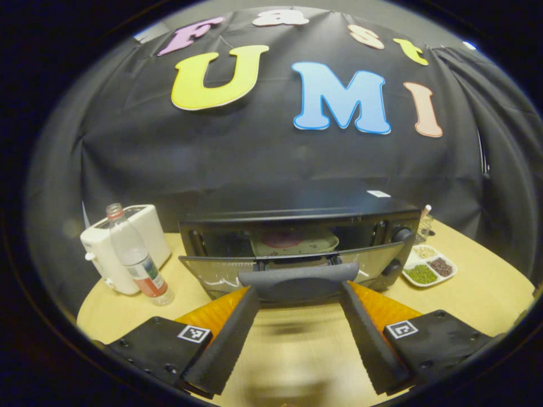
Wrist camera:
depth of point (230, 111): 19.1 inches.
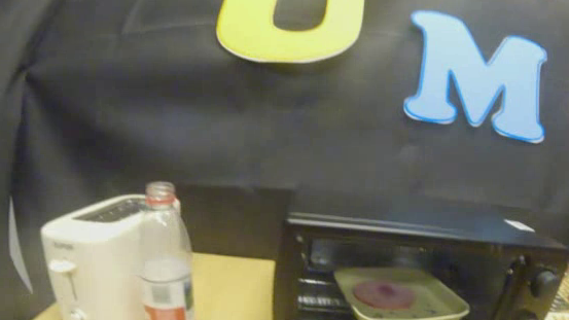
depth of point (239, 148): 26.5 inches.
